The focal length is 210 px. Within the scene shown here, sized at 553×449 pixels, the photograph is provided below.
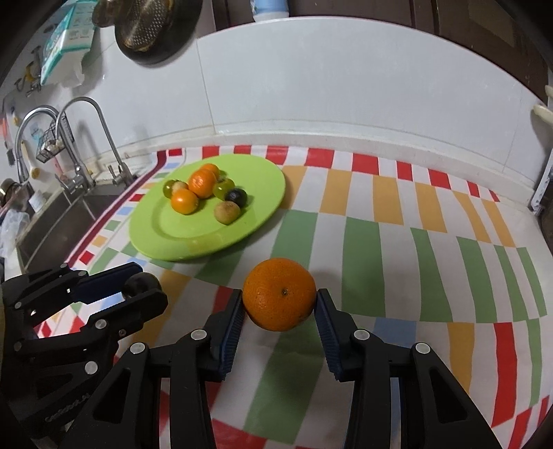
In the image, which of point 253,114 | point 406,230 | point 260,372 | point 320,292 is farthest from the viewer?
point 253,114

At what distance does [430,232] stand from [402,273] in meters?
0.078

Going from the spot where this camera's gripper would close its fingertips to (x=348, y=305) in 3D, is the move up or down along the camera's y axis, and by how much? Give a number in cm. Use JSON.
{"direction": "down", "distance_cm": 1.9}

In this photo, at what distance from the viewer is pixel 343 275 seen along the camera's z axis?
0.592 feet

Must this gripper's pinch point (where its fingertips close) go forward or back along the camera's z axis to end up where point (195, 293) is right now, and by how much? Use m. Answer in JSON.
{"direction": "forward", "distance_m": 0.051}

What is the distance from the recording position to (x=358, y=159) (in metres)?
0.307

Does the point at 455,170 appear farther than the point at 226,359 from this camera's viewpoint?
Yes

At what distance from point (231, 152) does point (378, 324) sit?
1.153 feet

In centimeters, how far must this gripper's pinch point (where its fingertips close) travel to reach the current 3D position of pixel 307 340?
4.7

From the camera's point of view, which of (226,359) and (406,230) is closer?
(226,359)

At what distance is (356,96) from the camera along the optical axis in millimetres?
258

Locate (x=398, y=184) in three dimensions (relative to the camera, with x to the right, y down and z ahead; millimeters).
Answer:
(173, -78, 270)

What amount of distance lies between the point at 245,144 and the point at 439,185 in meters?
0.342

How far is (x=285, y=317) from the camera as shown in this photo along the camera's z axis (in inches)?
3.85

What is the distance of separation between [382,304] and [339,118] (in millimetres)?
283

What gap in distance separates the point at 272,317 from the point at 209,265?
0.403 feet

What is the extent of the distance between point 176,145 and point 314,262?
38.8 cm

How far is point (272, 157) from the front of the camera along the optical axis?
13.39 inches

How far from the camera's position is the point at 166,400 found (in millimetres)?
111

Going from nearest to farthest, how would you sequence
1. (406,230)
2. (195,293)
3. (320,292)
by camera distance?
(320,292) → (195,293) → (406,230)

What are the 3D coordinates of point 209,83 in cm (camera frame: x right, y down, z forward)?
(-12.5, -27.5, 28.9)

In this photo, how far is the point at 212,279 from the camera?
0.189 meters

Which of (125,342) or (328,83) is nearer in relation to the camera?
(125,342)

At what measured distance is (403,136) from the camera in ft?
0.907

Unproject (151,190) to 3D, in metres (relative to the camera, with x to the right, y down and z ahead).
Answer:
(-0.205, -0.075, 0.290)

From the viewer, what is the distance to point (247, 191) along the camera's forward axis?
27.1cm

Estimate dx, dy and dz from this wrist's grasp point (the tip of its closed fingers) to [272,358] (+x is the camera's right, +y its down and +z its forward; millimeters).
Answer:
(-7, 51, 7)
